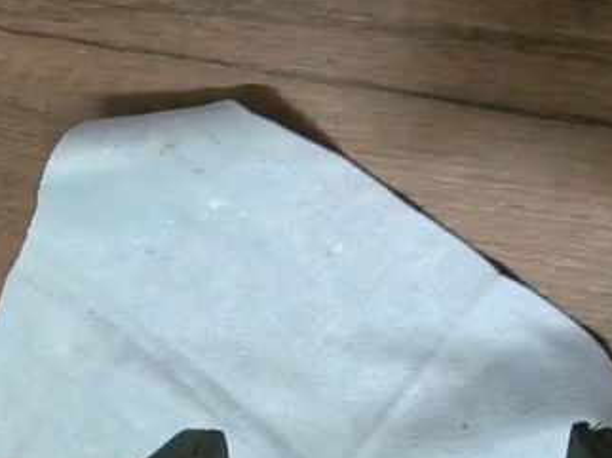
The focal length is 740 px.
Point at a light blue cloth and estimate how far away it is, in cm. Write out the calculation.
Position in the image: (217, 276)
Edges: (4, 285), (603, 352)
Span in the image = sqrt((603 - 4)^2 + (352 - 285)^2) = 603 px
Physical span: about 13.2 cm
Depth = focal length * physical span / span in the image = 740 * 13.2 / 603 = 16.2 cm
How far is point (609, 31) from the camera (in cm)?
11.8
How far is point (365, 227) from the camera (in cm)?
14.2
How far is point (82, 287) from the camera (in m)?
0.164
